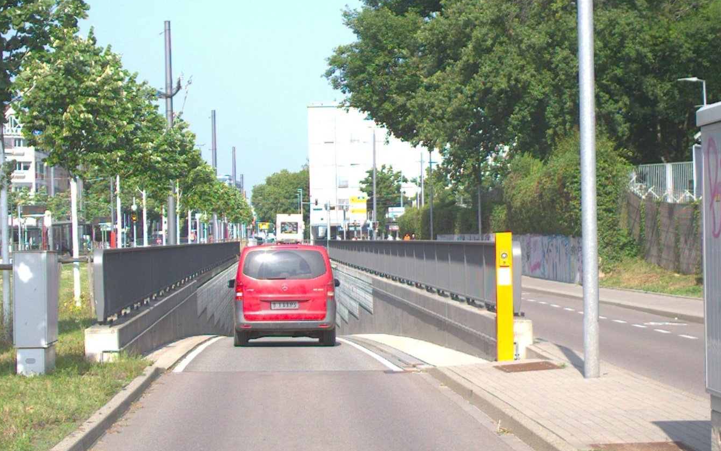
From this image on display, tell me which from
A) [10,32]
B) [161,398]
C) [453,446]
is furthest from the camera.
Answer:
[10,32]

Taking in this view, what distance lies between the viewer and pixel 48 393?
18281mm

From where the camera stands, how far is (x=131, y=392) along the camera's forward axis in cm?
1835

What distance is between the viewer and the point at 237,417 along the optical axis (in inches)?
666

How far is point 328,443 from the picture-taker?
1474 cm

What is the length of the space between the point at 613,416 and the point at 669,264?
40901 millimetres

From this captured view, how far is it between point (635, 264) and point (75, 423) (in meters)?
44.3

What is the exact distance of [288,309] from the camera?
108 feet

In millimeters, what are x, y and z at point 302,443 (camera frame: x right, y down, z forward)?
(-457, 1711, 14606)

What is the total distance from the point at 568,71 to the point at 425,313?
42.5m

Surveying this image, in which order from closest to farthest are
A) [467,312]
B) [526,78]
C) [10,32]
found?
[10,32]
[467,312]
[526,78]

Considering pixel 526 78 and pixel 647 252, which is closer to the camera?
pixel 647 252

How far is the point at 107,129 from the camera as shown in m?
34.6

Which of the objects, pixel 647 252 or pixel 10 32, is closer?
pixel 10 32

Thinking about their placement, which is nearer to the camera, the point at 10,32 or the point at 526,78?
the point at 10,32

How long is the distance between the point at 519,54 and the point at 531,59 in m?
0.83

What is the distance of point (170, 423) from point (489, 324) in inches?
432

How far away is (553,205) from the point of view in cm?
6554

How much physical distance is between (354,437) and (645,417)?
2.39 metres

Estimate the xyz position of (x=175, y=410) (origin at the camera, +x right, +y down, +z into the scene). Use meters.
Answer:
(-1.78, 1.76, 17.73)

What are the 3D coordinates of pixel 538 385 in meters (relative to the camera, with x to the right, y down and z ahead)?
(1.84, 1.64, 19.14)

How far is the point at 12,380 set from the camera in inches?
787

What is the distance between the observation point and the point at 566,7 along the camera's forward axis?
79299 millimetres
